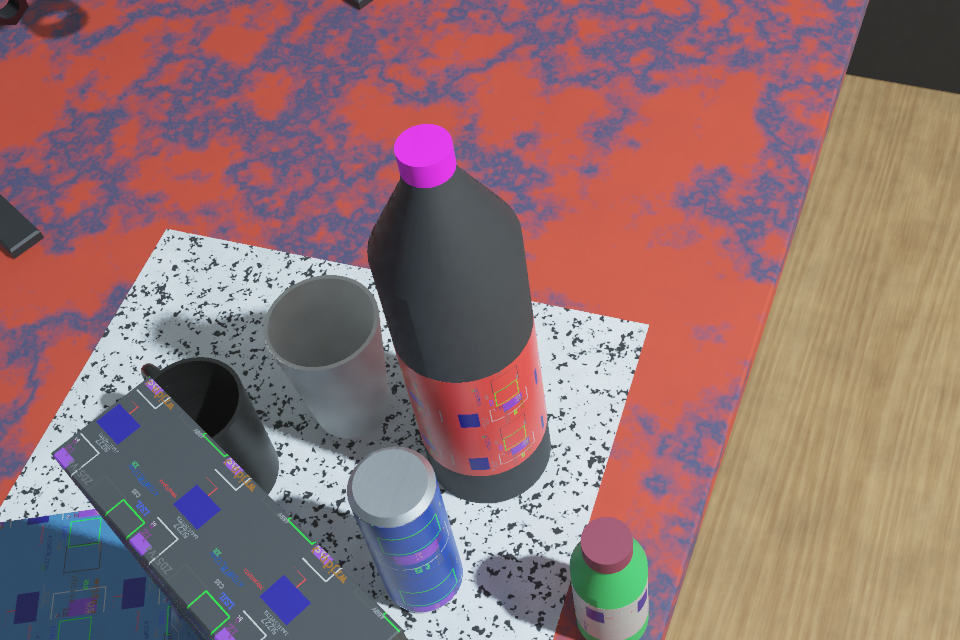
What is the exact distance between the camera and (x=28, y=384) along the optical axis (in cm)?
96.0

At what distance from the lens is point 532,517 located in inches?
33.17

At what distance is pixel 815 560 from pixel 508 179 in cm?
76.7

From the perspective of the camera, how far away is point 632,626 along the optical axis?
760mm

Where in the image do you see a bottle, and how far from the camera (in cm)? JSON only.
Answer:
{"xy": [461, 322], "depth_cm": 67.9}

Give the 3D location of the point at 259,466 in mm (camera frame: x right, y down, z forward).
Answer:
(-152, 101, 851)

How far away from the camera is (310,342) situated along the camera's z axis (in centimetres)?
88.3

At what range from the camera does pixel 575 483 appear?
0.854 meters

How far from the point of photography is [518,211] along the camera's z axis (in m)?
1.006

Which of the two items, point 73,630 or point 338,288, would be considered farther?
point 338,288

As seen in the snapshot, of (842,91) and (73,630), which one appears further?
(842,91)

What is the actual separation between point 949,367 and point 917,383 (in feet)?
0.171

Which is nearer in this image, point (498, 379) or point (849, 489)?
point (498, 379)

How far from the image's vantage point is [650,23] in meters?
1.118

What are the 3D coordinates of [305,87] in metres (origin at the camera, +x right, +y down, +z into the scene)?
(-0.159, -0.212, 1.121)

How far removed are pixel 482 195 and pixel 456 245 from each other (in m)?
0.033

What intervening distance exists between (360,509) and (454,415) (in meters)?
0.088

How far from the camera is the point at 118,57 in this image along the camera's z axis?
117.6cm
